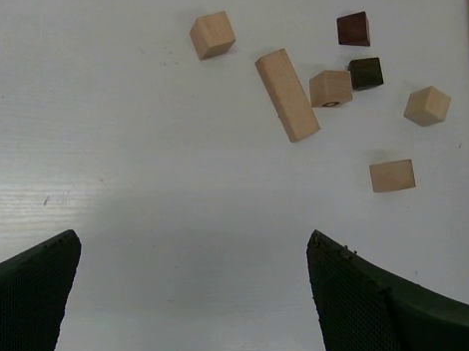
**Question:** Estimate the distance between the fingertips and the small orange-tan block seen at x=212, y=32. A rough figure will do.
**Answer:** ~10 in.

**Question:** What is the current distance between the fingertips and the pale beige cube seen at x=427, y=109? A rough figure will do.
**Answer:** ~15 in.

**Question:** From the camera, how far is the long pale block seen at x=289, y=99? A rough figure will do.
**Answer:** ~15 in.

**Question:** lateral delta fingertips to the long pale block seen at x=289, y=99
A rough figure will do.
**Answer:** 3 in to the right.

